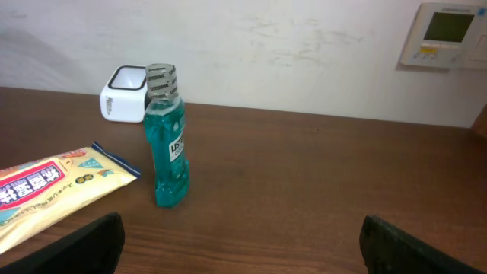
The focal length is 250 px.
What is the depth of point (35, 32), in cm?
57.1
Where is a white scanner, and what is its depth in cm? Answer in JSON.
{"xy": [125, 93], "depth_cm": 49.6}
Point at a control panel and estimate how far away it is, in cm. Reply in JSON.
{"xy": [449, 34], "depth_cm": 53.4}
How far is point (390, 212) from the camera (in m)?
0.348
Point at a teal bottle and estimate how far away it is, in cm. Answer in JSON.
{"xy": [169, 137], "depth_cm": 27.7}
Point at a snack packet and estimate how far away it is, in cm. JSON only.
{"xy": [52, 193], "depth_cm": 28.4}
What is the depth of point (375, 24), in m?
0.531
